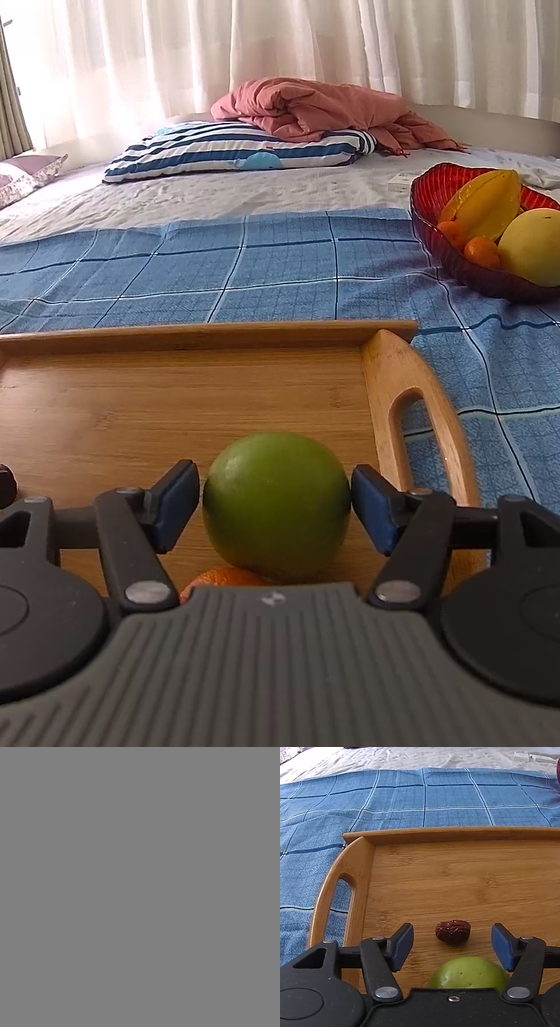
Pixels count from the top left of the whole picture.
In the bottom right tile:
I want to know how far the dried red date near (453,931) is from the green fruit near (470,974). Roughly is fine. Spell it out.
Seven centimetres
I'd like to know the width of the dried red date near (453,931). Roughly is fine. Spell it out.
Three centimetres
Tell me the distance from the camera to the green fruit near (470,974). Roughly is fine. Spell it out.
Eleven centimetres
